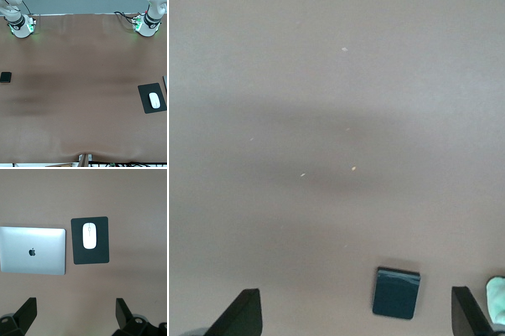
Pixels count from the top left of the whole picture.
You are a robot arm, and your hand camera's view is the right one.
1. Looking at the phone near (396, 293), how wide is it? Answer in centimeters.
7.4 centimeters
